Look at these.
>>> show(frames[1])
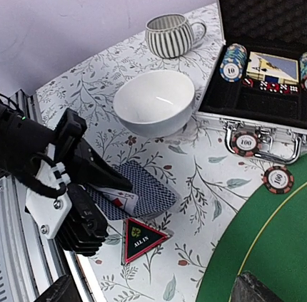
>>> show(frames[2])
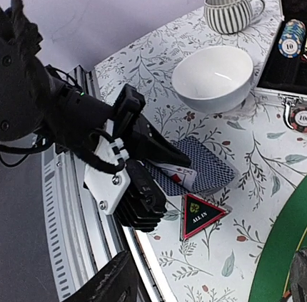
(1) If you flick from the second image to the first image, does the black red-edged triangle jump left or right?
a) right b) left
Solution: b
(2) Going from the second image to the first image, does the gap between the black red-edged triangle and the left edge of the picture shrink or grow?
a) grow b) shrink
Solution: b
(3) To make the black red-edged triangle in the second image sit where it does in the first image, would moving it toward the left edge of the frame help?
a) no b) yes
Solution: b
